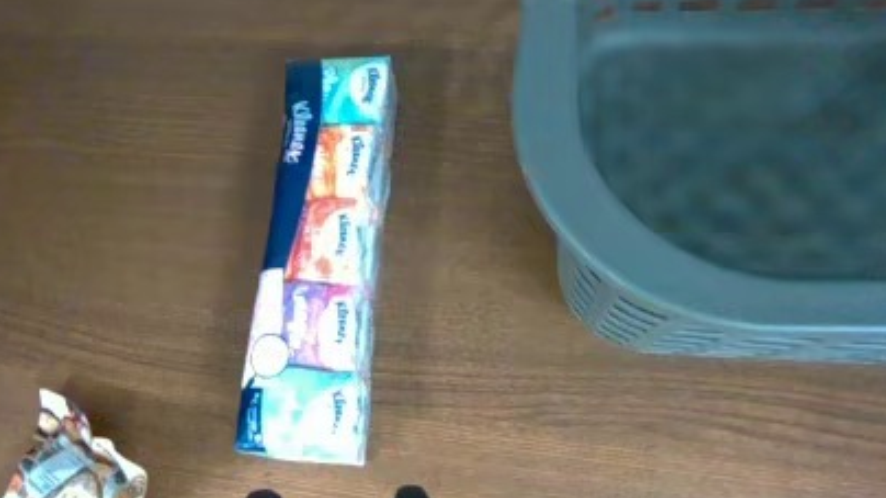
**Please give distance of the long colourful tissue pack at (308, 374) from the basket at (794, 71). A rough figure will do. Write numbers in words.**
thirty-eight centimetres

**Guess the length of the long colourful tissue pack at (308, 374). A rough figure will do. Write numbers in words.**
twenty-six centimetres

**Looking at the picture, what's the actual width of the long colourful tissue pack at (308, 374)? A rough figure will do. Write numbers in words.**
seven centimetres

